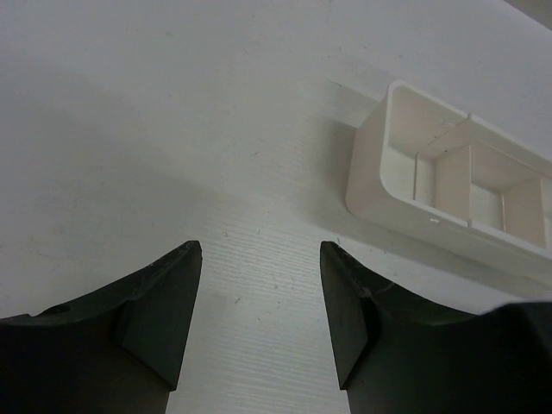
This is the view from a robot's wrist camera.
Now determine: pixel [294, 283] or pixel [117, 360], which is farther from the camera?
pixel [294, 283]
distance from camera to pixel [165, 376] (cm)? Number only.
10.0
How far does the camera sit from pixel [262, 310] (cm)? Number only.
22.7
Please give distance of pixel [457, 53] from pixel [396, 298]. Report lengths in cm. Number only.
41.7
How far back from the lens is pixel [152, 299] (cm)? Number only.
9.0
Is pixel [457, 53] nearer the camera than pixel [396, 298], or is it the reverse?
pixel [396, 298]
